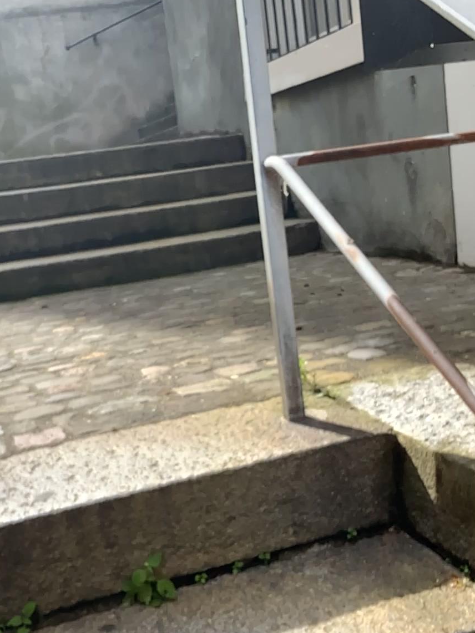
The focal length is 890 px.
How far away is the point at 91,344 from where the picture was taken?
2.52 m

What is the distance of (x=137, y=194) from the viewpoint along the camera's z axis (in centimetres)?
467

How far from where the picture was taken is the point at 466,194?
315 cm

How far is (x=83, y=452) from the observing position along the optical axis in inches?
59.2

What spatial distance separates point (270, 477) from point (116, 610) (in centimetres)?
31

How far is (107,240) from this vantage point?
4248 mm

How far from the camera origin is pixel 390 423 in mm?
1490

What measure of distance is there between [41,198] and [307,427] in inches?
134

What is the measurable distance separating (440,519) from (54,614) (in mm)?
607

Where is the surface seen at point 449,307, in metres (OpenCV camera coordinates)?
(0.56, -0.02, 2.36)

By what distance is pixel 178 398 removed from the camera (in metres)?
1.79

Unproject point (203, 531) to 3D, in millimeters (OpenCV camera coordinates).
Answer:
(-52, 336, 1377)

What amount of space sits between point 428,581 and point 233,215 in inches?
131

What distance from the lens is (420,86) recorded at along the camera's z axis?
11.5 ft

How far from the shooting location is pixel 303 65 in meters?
4.11

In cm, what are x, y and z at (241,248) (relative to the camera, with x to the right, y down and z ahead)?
(2, -31, 419)
